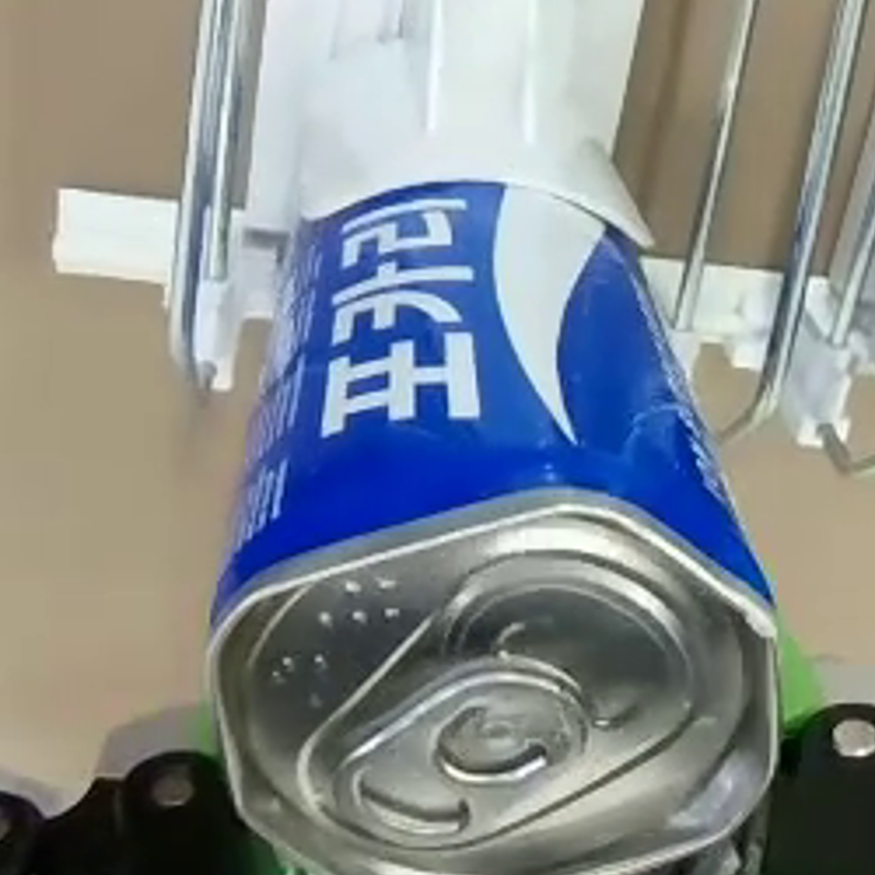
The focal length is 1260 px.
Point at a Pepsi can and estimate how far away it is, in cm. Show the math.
Pixel: (491, 645)
Opposite edges: (215, 606), (718, 480)
Size in the image = √((718 - 215)² + (606 - 480)²) = 519 px
Real size ≈ 4.7 cm
Depth = focal length · real size / size in the image = 1260 · 4.7 / 519 = 11.4 cm
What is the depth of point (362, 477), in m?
0.108
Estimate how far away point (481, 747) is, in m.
0.108
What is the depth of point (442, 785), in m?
0.109
